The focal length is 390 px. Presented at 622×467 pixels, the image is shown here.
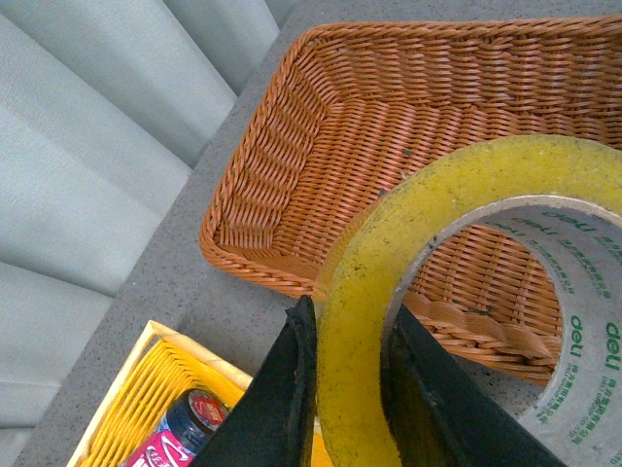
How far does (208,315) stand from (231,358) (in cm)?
5.0

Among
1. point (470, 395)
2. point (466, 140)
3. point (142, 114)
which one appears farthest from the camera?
point (142, 114)

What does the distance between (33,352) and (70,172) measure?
169 millimetres

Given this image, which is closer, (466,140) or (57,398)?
(466,140)

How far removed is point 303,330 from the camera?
8.1 cm

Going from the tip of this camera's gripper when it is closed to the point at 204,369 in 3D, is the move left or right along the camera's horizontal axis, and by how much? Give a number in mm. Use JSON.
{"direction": "left", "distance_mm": 84}

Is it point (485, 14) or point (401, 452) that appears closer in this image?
point (401, 452)

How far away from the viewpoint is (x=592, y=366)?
0.117 meters

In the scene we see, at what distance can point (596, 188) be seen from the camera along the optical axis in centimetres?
8.6

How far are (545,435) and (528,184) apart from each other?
0.277ft

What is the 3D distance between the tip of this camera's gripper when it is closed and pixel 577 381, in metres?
0.080

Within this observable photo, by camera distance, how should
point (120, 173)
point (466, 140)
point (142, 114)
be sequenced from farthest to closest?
point (142, 114) → point (120, 173) → point (466, 140)

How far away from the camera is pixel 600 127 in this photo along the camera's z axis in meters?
0.282

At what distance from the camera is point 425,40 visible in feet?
1.006

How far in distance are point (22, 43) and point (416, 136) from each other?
322 mm

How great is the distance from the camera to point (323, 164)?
36.7 cm

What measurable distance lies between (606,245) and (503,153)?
0.042 meters

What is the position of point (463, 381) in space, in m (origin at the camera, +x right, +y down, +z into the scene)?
(0.027, 0.025, 0.069)

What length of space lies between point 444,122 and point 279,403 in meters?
0.323

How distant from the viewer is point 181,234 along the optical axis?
41.5 centimetres

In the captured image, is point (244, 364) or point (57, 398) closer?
point (244, 364)

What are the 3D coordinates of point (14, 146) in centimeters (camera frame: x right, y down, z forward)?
(-23.0, -7.2, 29.8)

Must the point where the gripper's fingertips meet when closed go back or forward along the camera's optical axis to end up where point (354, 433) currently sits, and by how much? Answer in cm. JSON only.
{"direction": "back", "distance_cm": 1.9}

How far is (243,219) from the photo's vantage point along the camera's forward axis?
0.333 metres

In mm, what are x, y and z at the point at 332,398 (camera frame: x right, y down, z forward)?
(5, 34, 83)

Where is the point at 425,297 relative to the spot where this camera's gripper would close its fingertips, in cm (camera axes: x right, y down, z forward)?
(7.2, 2.3, 17.5)

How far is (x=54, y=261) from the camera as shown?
359mm
